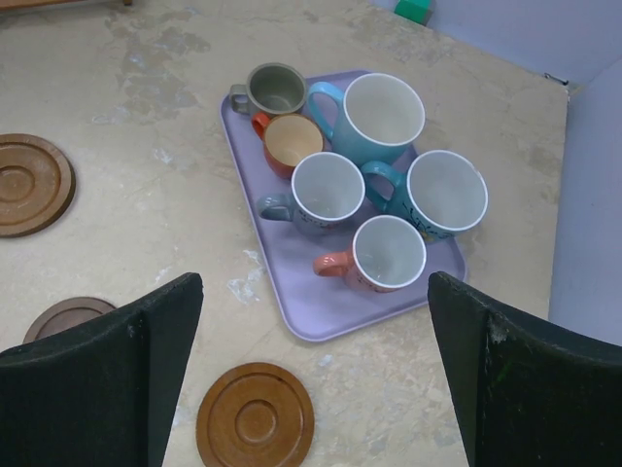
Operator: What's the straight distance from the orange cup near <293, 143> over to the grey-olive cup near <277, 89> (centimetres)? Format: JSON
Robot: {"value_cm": 9.2}
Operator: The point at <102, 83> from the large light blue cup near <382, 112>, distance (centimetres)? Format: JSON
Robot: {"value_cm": 32.1}
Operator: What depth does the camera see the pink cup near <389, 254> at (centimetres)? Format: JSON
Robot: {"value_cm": 39.1}
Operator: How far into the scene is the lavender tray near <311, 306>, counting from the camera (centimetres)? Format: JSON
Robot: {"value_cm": 40.1}
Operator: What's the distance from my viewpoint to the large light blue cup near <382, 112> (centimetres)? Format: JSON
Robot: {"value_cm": 40.5}
